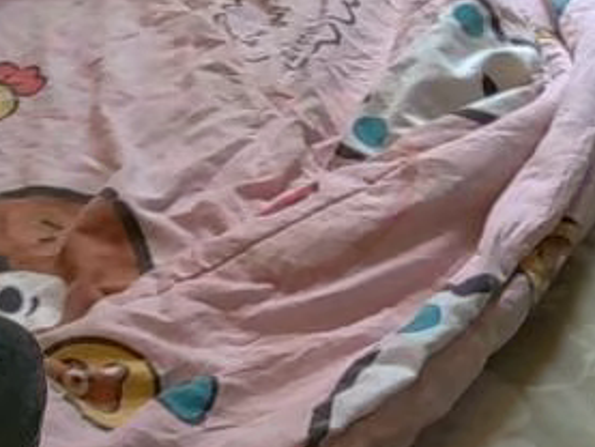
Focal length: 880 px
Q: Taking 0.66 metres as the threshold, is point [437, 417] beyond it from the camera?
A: No
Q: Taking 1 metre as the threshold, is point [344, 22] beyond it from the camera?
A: No
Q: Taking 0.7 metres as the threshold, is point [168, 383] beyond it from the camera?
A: No
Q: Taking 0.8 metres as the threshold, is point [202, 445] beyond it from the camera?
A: No
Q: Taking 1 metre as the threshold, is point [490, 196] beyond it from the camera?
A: No
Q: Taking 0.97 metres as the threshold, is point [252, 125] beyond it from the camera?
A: No
